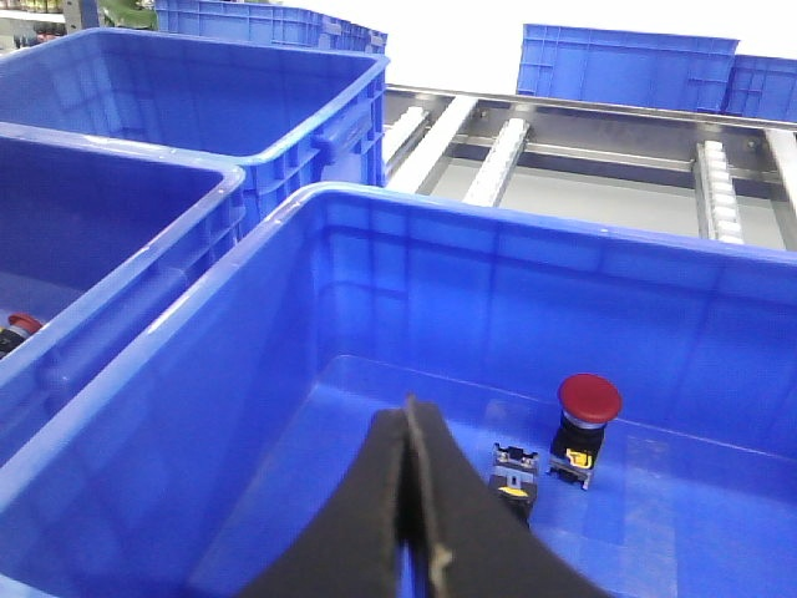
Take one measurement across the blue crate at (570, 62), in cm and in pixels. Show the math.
Real size: about 34.5 cm
Opposite edges: (522, 60), (728, 76)
Size in the image = sqrt((728 - 522)^2 + (76 - 60)^2) = 207 px
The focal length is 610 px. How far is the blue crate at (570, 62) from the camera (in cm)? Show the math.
Distance from the camera = focal length * real size / size in the image = 610 * 34.5 / 207 = 101.7 cm
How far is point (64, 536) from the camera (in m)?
0.250
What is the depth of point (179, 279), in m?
0.372
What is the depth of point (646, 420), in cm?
44.1
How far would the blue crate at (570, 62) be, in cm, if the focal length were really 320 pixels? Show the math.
Distance from the camera = focal length * real size / size in the image = 320 * 34.5 / 207 = 53.3 cm
